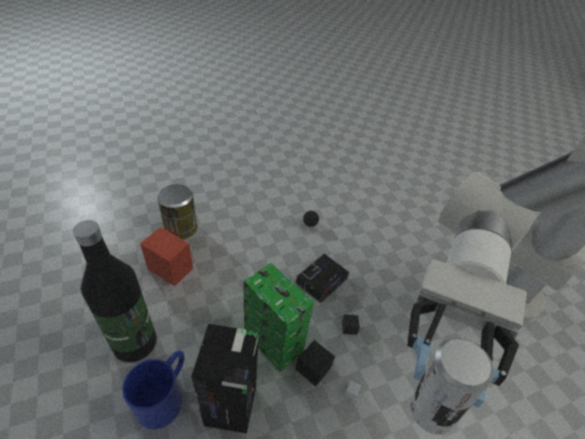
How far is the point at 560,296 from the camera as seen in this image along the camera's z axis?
85.3cm

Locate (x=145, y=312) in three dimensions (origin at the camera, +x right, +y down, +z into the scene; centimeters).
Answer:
(-23.9, 15.1, 62.9)

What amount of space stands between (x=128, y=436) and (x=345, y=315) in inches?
16.29

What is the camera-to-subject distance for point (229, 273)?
823 mm

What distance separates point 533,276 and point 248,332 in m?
0.555

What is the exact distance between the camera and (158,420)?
580mm

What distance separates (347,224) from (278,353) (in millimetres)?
410

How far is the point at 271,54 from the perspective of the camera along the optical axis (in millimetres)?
1641

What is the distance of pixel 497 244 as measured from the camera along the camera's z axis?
507 mm

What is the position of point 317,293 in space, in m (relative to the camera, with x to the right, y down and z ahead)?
(0.051, 0.148, 0.777)

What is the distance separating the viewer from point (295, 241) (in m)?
0.903

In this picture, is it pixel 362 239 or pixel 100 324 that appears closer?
pixel 100 324

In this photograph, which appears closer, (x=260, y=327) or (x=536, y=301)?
(x=260, y=327)

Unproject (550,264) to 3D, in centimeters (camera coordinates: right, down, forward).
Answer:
(45.6, 8.0, 68.1)

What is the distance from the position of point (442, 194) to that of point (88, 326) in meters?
0.913

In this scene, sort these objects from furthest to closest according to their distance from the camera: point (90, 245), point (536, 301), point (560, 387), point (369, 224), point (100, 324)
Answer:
point (369, 224), point (536, 301), point (560, 387), point (100, 324), point (90, 245)

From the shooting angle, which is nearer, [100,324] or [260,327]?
[100,324]

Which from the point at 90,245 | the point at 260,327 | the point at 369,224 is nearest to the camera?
the point at 90,245

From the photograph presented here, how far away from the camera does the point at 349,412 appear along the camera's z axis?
64.4cm

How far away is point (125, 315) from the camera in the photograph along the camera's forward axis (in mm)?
579

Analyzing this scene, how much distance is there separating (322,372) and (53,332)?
1.605ft

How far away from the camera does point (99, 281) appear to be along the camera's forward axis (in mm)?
528

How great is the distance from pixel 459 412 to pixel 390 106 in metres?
1.197
